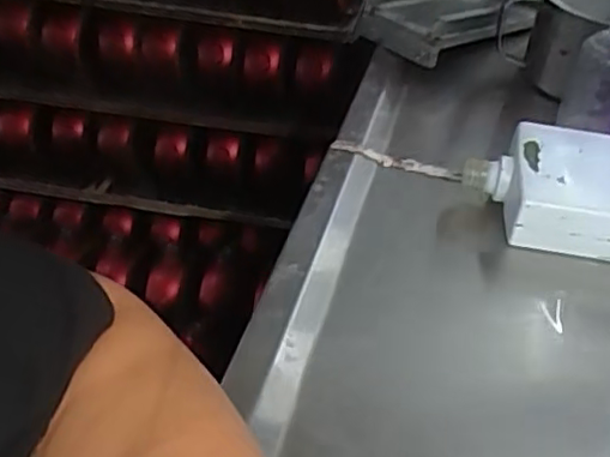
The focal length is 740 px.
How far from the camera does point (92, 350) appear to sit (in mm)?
293

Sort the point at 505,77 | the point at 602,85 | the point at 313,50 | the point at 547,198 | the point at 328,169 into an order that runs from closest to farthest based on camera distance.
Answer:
the point at 547,198 < the point at 328,169 < the point at 602,85 < the point at 505,77 < the point at 313,50

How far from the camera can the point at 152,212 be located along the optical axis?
1264mm

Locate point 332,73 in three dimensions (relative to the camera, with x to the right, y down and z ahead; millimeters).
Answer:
(38, -211, 1016)

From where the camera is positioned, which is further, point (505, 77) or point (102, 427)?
point (505, 77)

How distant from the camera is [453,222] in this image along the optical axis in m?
0.616

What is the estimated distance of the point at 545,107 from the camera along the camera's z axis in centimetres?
72.2

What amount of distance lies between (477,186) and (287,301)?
0.194m

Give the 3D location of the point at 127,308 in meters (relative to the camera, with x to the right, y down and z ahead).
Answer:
(-0.076, 0.035, 0.323)

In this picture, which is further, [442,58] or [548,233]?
[442,58]

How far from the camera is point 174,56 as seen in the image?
43.46 inches

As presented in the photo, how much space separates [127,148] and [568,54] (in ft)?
2.433

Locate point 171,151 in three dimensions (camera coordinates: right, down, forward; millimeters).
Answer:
(-213, -123, 1210)

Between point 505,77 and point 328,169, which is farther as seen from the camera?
point 505,77

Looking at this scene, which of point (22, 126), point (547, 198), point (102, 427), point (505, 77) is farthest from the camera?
point (22, 126)

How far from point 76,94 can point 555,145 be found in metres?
0.813

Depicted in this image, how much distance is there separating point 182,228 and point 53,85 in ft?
0.993

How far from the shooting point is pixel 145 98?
1.152 metres

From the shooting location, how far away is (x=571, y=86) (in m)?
0.700

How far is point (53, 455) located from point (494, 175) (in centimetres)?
40.1

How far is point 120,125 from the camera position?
3.899 feet

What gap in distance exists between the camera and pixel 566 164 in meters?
0.568

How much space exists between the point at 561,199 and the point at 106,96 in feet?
2.664
